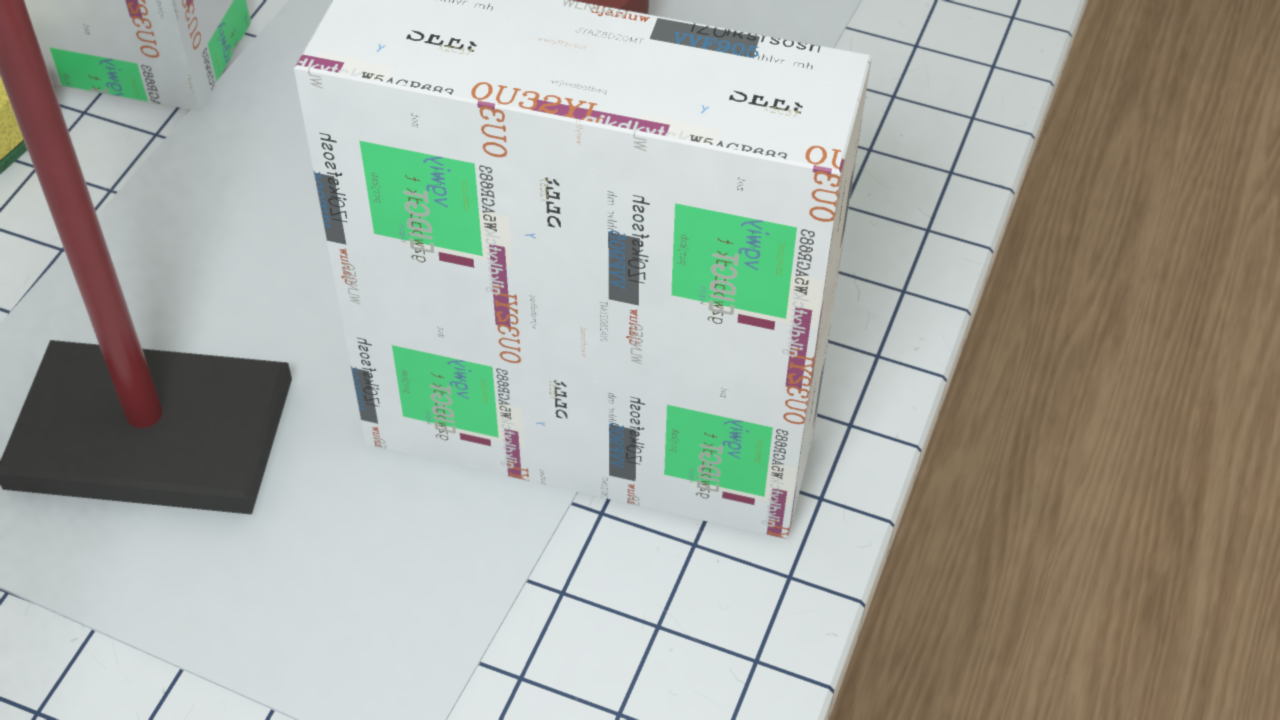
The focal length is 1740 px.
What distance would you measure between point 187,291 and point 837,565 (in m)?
0.299

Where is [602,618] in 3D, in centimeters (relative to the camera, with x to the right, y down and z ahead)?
(-1.4, 9.6, 64.8)

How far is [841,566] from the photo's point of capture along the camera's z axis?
663mm

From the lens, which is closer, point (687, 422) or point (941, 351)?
point (687, 422)

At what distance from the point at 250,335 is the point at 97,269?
0.124 meters

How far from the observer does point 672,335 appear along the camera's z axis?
590 millimetres

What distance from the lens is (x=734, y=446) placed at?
2.066ft

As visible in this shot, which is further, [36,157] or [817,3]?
[817,3]

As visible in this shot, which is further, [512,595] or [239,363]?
[239,363]

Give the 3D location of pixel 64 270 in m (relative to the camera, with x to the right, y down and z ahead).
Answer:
(-0.247, -0.038, 0.748)

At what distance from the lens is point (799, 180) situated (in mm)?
518

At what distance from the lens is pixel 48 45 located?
31.46 inches

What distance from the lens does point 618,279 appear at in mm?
575

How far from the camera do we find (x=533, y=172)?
0.545m

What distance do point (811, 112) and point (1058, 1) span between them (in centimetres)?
39.0

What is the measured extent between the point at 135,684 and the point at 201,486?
0.078 m

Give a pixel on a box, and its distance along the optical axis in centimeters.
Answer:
(586, 242), 56.5 centimeters

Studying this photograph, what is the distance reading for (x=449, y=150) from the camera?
0.548m
